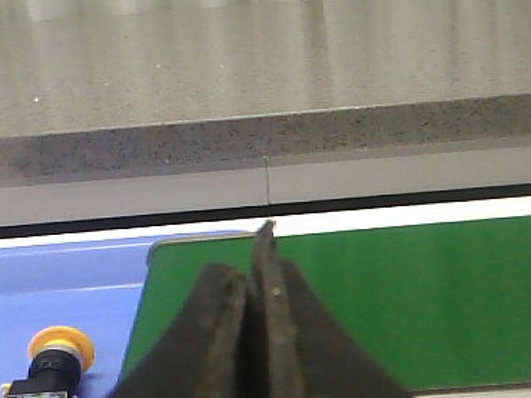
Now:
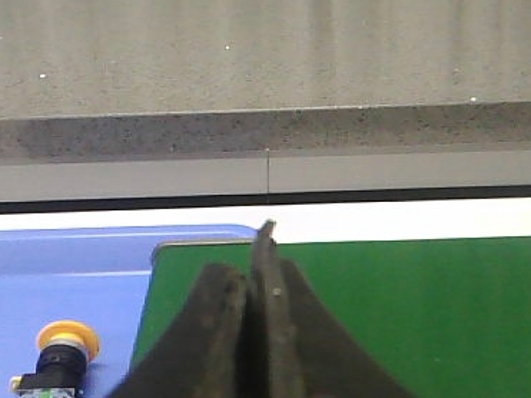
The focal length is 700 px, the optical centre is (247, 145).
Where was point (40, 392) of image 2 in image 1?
out of view
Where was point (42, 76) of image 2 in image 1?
[35, 100]
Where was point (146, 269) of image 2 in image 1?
[140, 279]
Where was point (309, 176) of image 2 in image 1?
[310, 184]
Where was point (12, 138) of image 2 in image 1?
[4, 157]
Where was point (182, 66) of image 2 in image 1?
[176, 84]
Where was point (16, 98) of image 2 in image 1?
[8, 119]
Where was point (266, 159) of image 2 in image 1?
[265, 169]
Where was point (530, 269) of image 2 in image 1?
out of view
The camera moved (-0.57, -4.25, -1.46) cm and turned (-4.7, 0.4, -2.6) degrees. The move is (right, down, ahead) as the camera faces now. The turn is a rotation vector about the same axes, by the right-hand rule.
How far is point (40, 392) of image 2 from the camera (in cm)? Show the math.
Same point in image 1: out of view, so can't triangulate
Estimated depth: about 39.8 cm
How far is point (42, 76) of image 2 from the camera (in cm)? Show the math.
Same point in image 1: (35, 100)
Lens distortion: small
Without the rotation = (35, 100) rotated by (4.7, -0.4, 2.6) degrees = (31, 32)
Parallax in y = 32 - 76 = -44 px
Pixels from centre = 32 - 145 = -113 px
Depth = (focal length * move down - pixels from centre * move ahead) / parallax = (700 * (-4.25) - (-113) * (-1.46)) / (-44) = (-2975 - 164.98) / (-44) = -3139.98 / (-44) = 71.4 cm
